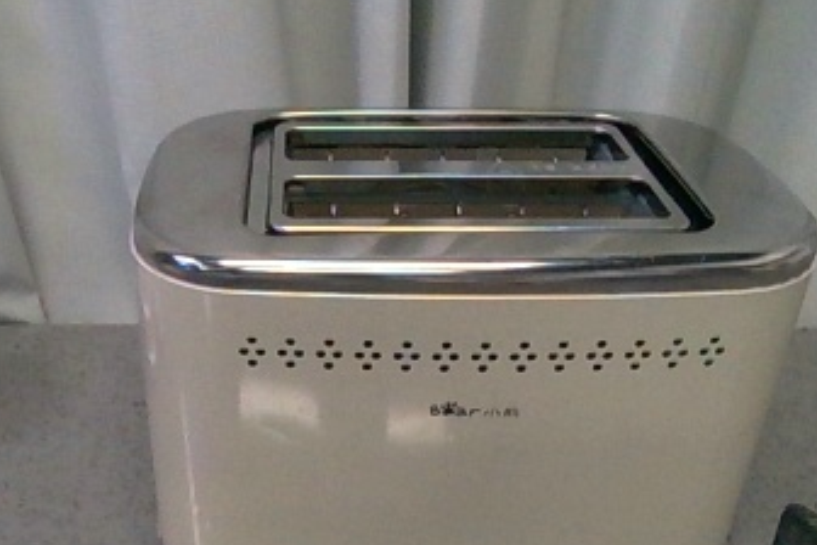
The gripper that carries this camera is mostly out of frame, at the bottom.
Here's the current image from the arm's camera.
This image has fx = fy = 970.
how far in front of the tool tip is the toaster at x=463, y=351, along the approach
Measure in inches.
8.2 in.
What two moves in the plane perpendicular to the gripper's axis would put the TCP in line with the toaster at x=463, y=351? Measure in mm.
Right: 57 mm; down: 110 mm.
